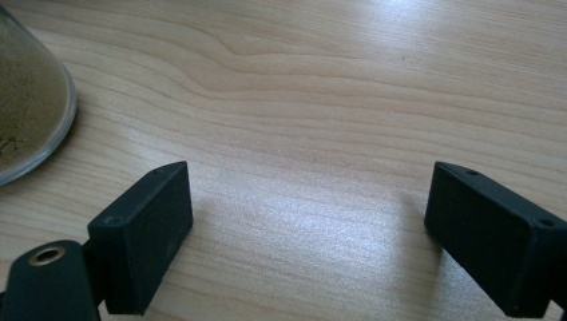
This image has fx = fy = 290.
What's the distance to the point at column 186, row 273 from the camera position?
I'd say 10.8 cm.
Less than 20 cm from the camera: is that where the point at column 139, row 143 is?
yes
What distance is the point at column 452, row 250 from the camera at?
About 8.3 cm.
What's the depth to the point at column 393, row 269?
The camera is 10.9 cm from the point at column 393, row 269.
